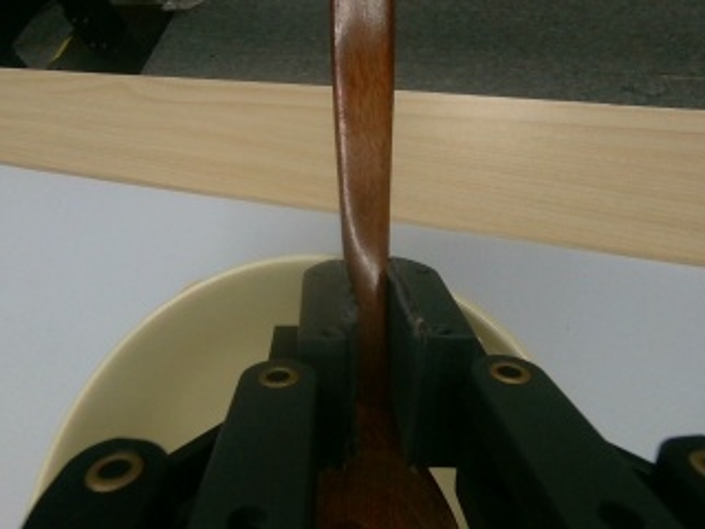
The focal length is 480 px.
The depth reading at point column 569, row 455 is 5.6 cm.
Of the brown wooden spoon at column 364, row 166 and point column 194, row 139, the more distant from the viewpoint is point column 194, row 139.
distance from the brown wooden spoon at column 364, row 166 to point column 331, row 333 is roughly 3.3 cm
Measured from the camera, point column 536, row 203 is 21.8 cm away.
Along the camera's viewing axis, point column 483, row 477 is 6.9 cm out.
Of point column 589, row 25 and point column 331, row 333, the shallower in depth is point column 331, row 333.
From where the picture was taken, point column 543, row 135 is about 23.3 cm away.
